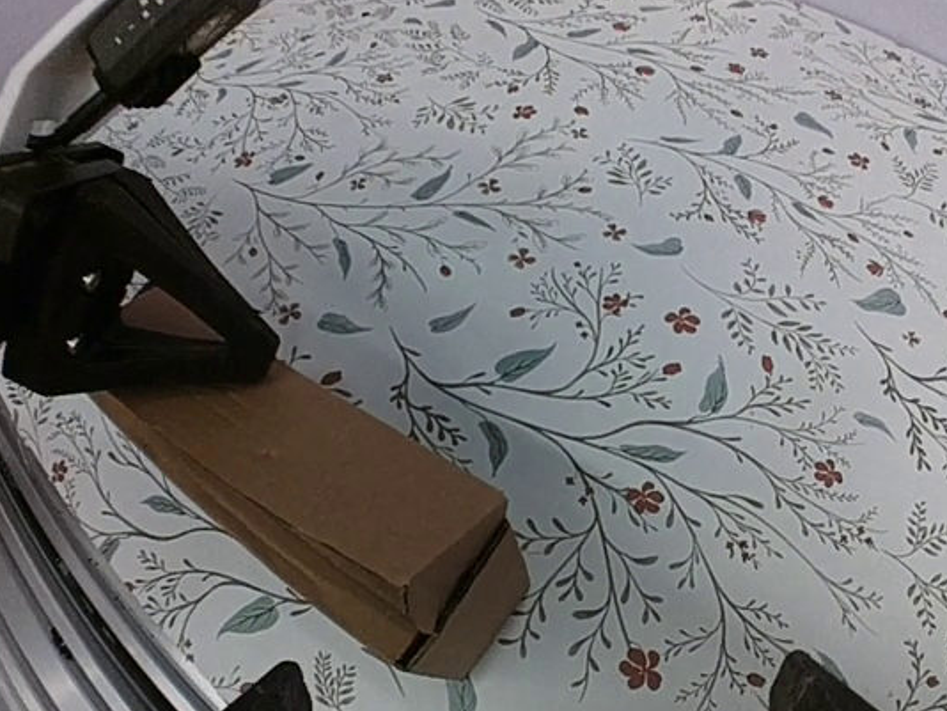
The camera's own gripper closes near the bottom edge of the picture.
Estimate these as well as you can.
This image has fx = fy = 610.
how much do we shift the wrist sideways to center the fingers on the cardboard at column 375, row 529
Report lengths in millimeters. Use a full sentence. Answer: Taken left-right from the claw, the cardboard at column 375, row 529 is located 41 millimeters left.
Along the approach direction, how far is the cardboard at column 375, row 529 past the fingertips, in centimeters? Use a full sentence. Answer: The along-axis distance from the fingertips to the cardboard at column 375, row 529 works out to 5.7 centimeters.
